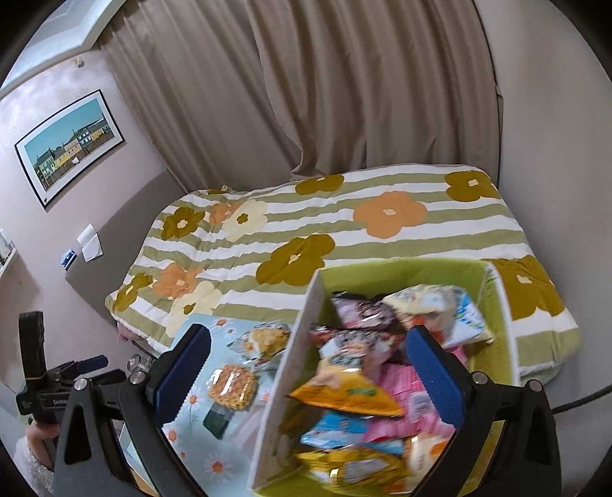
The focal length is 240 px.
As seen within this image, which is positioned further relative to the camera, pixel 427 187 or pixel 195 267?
pixel 195 267

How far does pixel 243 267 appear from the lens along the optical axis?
3.126 ft

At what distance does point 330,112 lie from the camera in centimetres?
110.4

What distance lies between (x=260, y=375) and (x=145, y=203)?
1.550 meters

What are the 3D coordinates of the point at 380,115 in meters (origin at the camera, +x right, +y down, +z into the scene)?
(0.411, -0.806, 1.074)

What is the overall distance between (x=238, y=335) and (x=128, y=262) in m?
1.184

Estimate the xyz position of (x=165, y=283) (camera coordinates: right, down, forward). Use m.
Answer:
(-0.683, 0.111, 0.993)

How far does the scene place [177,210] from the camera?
4.608ft

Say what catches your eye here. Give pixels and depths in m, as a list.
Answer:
- noodle pack [232,386]: 0.358 m
- green box [402,275]: 0.322 m
- chips bag [265,340]: 0.374 m

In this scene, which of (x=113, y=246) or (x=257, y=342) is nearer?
(x=257, y=342)

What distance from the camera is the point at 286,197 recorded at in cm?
122.5

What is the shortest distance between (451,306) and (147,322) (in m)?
1.062

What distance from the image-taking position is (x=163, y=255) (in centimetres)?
115.0

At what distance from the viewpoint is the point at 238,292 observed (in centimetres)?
85.6

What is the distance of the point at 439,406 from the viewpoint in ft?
0.237

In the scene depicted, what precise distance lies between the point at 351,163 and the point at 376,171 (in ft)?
1.106

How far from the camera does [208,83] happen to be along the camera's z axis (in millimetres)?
1075

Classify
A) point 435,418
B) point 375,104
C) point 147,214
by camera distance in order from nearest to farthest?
point 435,418, point 375,104, point 147,214
